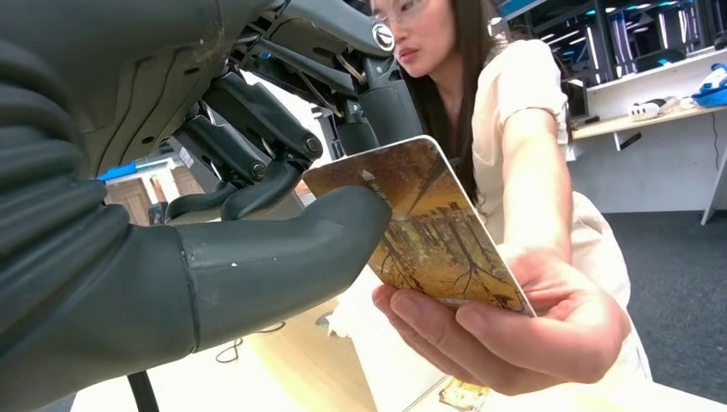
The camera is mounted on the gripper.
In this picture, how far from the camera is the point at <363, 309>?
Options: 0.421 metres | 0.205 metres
0.421 metres
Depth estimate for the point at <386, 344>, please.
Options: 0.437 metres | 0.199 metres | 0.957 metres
0.437 metres
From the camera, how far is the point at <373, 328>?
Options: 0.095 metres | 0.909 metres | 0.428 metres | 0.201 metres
0.428 metres
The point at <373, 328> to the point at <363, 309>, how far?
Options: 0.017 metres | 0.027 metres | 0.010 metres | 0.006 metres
0.027 metres
